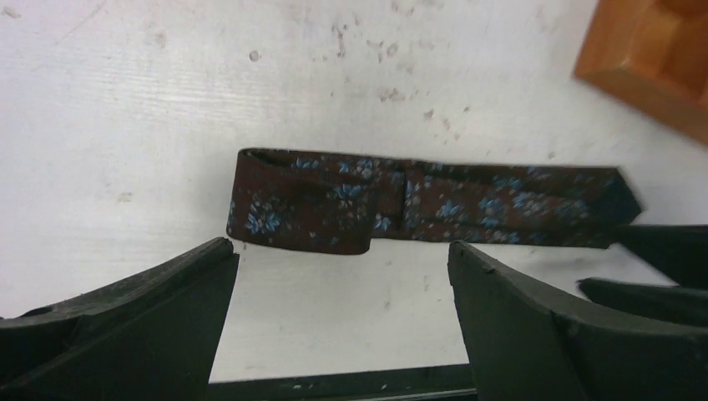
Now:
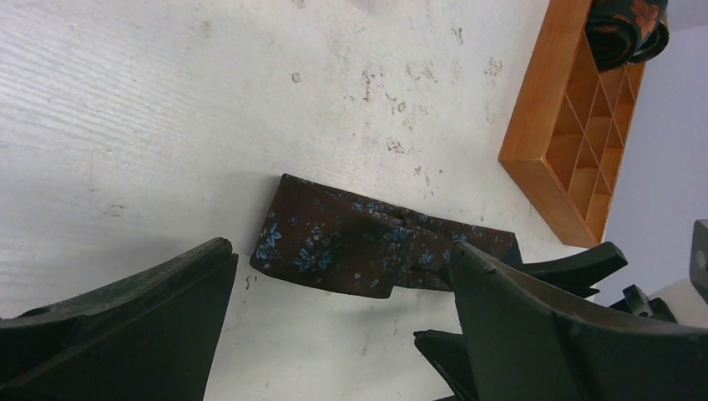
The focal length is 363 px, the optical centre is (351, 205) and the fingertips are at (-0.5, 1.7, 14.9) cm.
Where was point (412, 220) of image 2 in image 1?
[415, 172]
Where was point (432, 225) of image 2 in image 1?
[453, 173]
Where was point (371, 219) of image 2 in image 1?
[305, 181]
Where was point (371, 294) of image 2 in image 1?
[337, 251]
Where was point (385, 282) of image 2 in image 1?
[348, 240]
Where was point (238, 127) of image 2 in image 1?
[207, 115]
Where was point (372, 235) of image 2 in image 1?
[313, 196]
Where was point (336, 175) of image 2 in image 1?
[319, 139]
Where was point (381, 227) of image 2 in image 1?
[319, 187]
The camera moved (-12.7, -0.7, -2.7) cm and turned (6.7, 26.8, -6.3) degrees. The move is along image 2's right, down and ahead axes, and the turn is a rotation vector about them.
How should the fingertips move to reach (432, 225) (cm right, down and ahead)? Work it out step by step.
Match in image 1: (453, 173)
Lens distortion: small
Without the rotation = (453, 173) rotated by (-6.7, -26.8, 6.3) degrees = (280, 218)
Shift in x = 280 − 432 = -152 px
Pixels from centre = 280 − 351 = -71 px
Depth = (focal length × move right − pixels from centre × move ahead) ÷ shift = (363 × (-12.7) − (-71) × (-2.7)) ÷ (-152) = (-4610.1 − 191.7) ÷ (-152) = -4801.8 ÷ (-152) = 31.6 cm
Right of the camera = (x − centre x) × depth ÷ focal length = (432 − 351) × 31.6 ÷ 363 = 7.1 cm
Down from the camera = (y − centre y) × depth ÷ focal length = (225 − 205) × 31.6 ÷ 363 = 1.7 cm
Offset = (right, down, depth) − fingertips = (7.1, 1.7, 31.6) − (-0.5, 1.7, 14.9) = (7.6, 0.0, 16.7) cm
Between the fingers? no
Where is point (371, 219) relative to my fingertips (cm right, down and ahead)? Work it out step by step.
Match in image 1: (305, 181)
Lens distortion: small
Without the rotation = (305, 181) rotated by (-6.7, -26.8, 6.3) degrees = (108, 207)
Shift in x = 108 − 371 = -263 px
Pixels from centre = 108 − 351 = -243 px
Depth = (focal length × move right − pixels from centre × move ahead) ÷ shift = (363 × (-12.7) − (-243) × (-2.7)) ÷ (-263) = (-4610.1 − 656.1) ÷ (-263) = -5266.2 ÷ (-263) = 20.0 cm
Right of the camera = (x − centre x) × depth ÷ focal length = (371 − 351) × 20.0 ÷ 363 = 1.1 cm
Down from the camera = (y − centre y) × depth ÷ focal length = (219 − 205) × 20.0 ÷ 363 = 0.8 cm
Offset = (right, down, depth) − fingertips = (1.1, 0.8, 20.0) − (-0.5, 1.7, 14.9) = (1.6, -0.9, 5.1) cm
Between the fingers? no
